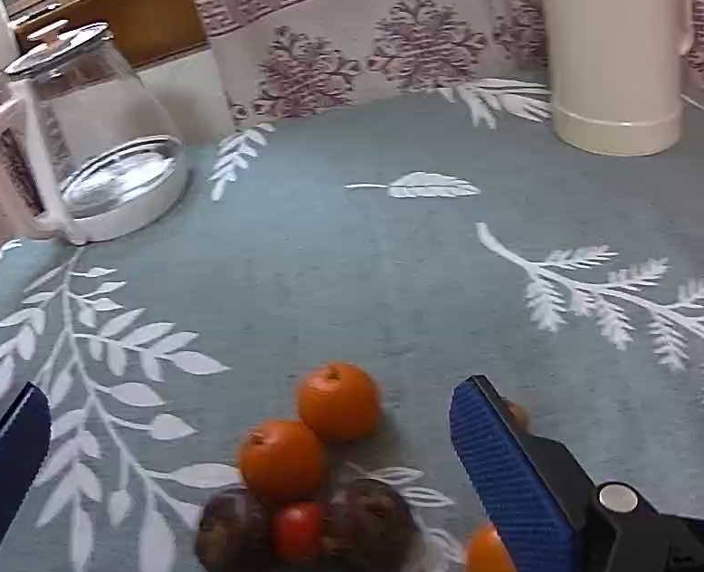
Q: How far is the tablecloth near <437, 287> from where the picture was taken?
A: 13.6 inches
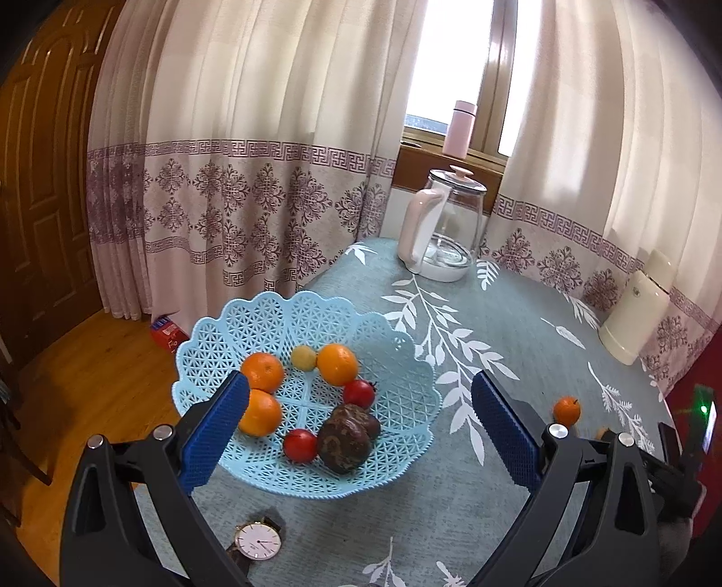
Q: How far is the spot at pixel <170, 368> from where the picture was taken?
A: 39.6 inches
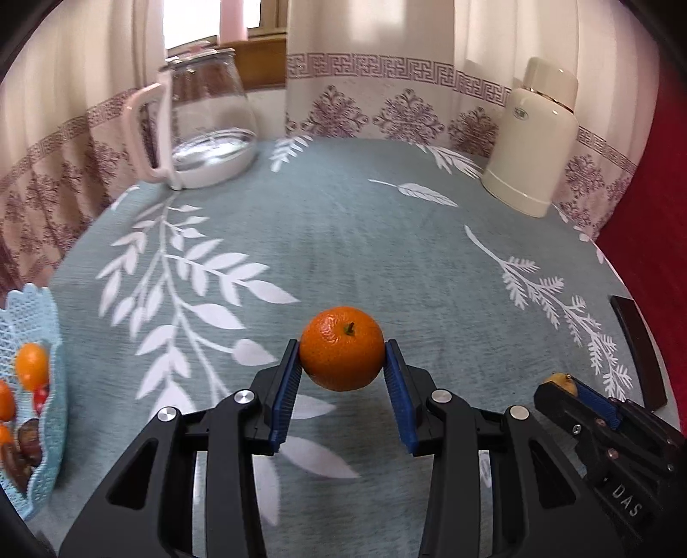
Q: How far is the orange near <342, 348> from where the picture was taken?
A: 4.1 inches
